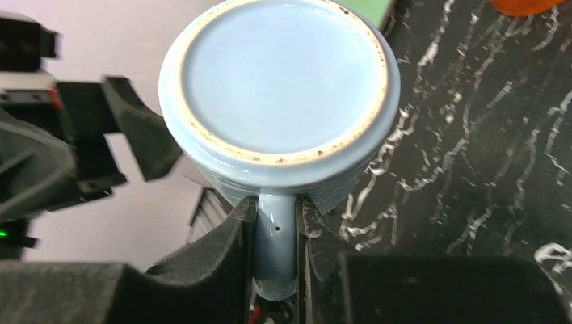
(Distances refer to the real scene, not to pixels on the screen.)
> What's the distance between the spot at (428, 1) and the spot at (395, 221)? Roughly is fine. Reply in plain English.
Measured point to point, the spot at (428, 1) and the spot at (395, 221) are 10 in apart.
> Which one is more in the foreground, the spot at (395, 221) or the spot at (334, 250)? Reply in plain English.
Between the spot at (395, 221) and the spot at (334, 250), the one closer to the camera is the spot at (334, 250).
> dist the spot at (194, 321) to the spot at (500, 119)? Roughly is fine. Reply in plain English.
The spot at (194, 321) and the spot at (500, 119) sit about 13 in from each other.
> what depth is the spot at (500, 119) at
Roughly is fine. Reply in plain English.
The spot at (500, 119) lies at roughly 12 in from the camera.
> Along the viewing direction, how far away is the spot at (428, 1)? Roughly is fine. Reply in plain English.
From the lens, the spot at (428, 1) is about 16 in away.
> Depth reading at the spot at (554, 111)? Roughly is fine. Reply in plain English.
Measured from the camera, the spot at (554, 111) is 11 in away.
